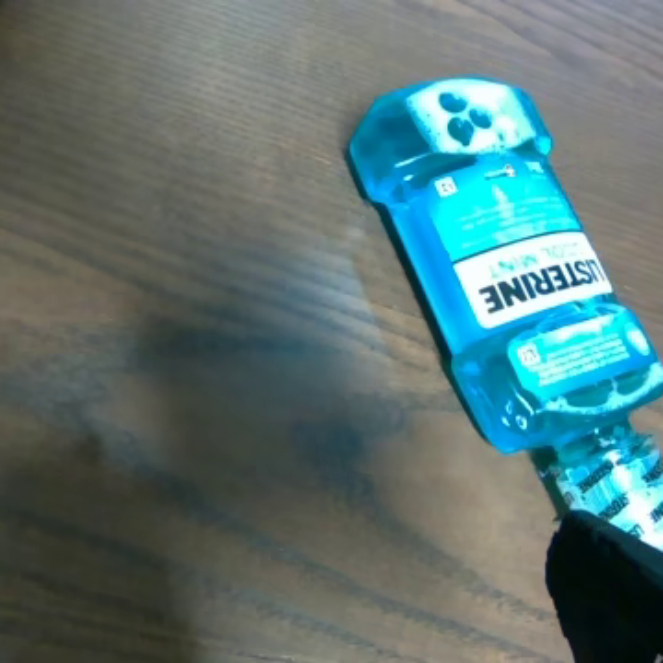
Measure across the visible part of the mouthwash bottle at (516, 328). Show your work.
True span ≈ 6.1 cm
Opposite edges: (449, 361), (610, 282)
Apparent span = √((610 - 449)² + (361 - 282)²) = 179 px
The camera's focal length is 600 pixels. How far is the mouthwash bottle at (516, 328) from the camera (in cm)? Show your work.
Distance = focal length · true span / apparent span = 600 · 6.1 / 179 = 20.4 cm
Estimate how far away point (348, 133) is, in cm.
24.6
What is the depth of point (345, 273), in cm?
22.2
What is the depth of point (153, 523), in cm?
17.9
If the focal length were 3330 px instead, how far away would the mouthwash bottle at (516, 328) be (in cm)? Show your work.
Distance = focal length · true span / apparent span = 3330 · 6.1 / 179 = 113.5 cm
